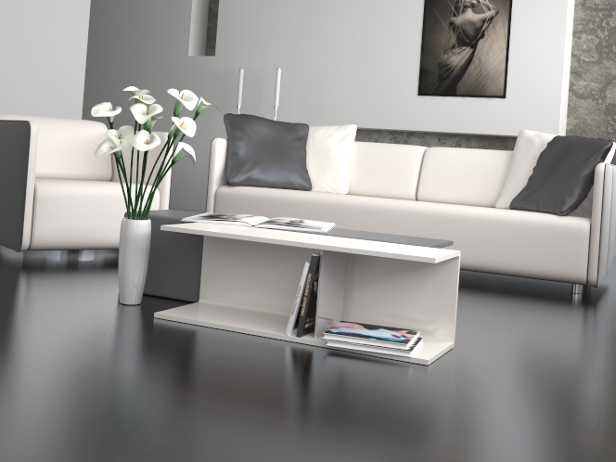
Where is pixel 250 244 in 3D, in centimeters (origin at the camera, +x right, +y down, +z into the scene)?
(-21, 5, 299)

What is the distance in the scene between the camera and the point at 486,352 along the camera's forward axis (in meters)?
2.65

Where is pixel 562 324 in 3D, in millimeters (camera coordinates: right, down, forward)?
(1001, 363, 3248)

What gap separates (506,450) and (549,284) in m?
2.76

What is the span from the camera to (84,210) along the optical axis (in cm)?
396

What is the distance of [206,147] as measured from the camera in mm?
7796

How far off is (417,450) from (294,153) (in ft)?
11.2

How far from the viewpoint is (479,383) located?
89.6 inches

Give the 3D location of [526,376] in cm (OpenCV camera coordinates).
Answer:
(63, 41, 239)

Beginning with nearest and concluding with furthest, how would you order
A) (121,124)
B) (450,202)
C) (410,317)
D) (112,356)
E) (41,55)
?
(112,356) → (410,317) → (450,202) → (41,55) → (121,124)

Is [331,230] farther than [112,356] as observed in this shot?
Yes

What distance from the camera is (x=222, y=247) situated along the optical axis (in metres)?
3.04

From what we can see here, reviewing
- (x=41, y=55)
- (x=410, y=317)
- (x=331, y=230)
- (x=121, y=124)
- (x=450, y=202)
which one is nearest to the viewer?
(x=410, y=317)

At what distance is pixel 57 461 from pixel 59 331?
105cm

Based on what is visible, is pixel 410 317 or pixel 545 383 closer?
pixel 545 383

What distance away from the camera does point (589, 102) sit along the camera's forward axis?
6.45 meters

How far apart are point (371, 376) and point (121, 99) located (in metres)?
6.55

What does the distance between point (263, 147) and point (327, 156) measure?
0.41 metres

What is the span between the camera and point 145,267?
3023 mm

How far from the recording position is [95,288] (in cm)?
330

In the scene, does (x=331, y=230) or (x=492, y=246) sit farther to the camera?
(x=492, y=246)

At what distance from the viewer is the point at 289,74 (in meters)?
7.35

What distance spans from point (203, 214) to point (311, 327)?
2.68ft
